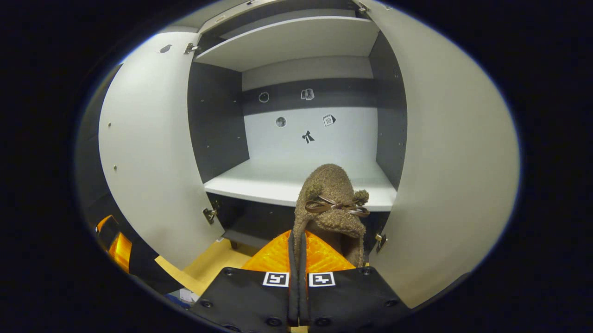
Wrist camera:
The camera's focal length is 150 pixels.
(1) Please compute the straight-line distance between the surface at (302,109) and the brown fuzzy shoe at (330,203).
Solution: The 3D distance between the surface at (302,109) and the brown fuzzy shoe at (330,203) comes to 42.3 centimeters.
(2) Estimate the distance that separates the surface at (282,211) and the surface at (197,220).
Solution: As the crow flies, the surface at (282,211) to the surface at (197,220) is 30.3 centimeters.
(3) So how far away from us is the brown fuzzy shoe at (330,203) in this picture?
Solution: The distance from the camera to the brown fuzzy shoe at (330,203) comes out to 14.7 centimeters.
(4) i need the depth for the surface at (262,238)
Solution: The photo places the surface at (262,238) at a depth of 39.1 centimeters.
